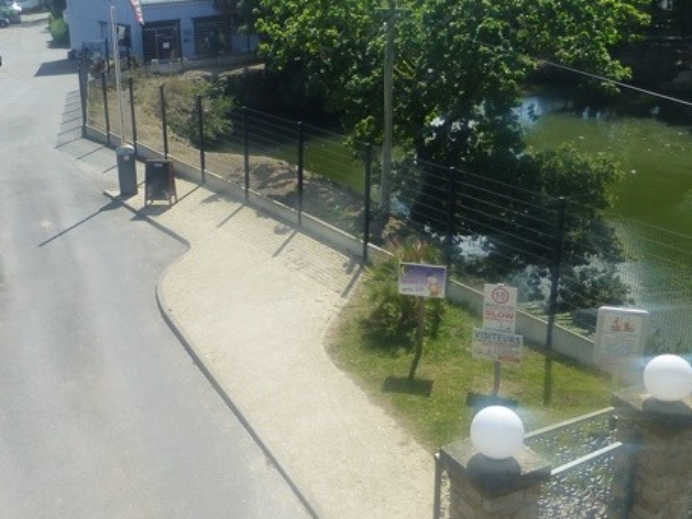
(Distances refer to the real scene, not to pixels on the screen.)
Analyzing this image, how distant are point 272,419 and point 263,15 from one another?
3079 centimetres

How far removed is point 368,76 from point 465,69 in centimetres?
321

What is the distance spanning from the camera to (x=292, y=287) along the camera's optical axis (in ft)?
45.0

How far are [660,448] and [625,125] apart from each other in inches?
1274

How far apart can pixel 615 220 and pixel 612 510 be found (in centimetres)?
1461

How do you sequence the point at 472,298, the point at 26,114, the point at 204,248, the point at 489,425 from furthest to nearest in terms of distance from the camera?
the point at 26,114, the point at 204,248, the point at 472,298, the point at 489,425

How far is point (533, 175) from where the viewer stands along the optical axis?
19.5 metres

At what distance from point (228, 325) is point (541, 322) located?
4.34 m

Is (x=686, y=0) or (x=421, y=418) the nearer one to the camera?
(x=421, y=418)

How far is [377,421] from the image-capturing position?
973cm

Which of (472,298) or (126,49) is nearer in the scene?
(472,298)

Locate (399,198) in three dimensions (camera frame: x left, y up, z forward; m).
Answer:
(-1.12, 1.30, 18.29)

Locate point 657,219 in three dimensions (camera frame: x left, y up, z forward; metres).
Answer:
(-8.34, 1.09, 23.85)

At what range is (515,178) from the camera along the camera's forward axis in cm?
1972

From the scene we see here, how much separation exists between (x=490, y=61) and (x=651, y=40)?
32.1 metres

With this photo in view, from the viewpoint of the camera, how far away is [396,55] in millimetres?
20212

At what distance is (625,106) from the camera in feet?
130

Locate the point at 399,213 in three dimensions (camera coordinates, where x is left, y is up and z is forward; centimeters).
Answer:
(-112, 98, 1829)

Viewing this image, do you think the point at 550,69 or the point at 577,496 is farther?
the point at 550,69

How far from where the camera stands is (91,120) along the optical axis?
2550 cm

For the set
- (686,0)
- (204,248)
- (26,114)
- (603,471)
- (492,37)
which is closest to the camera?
(603,471)

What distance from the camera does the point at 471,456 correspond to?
5.40 metres

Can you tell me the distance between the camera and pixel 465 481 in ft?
17.7
